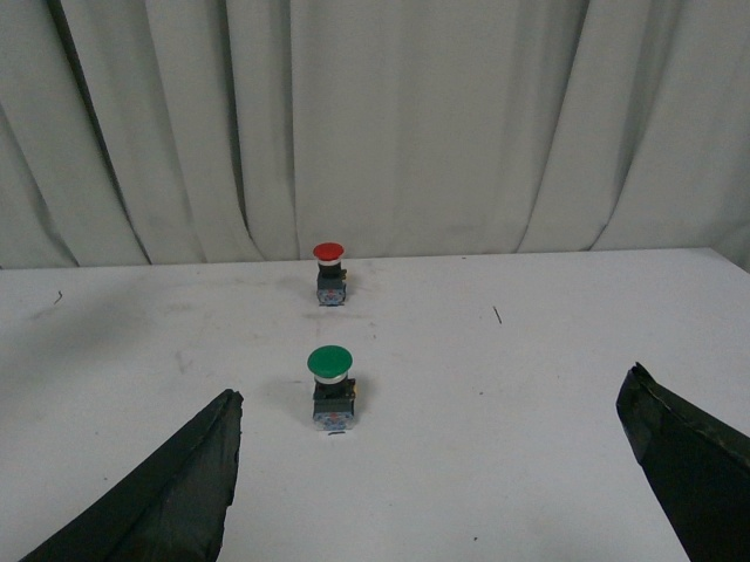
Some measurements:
How far away along the pointing direction is the green button near <329, 362> from the gripper fingertips? Roughly is fine.
The green button near <329, 362> is 24 cm ahead.
Please say if the green button near <329, 362> is on the left or right of the tool.
left
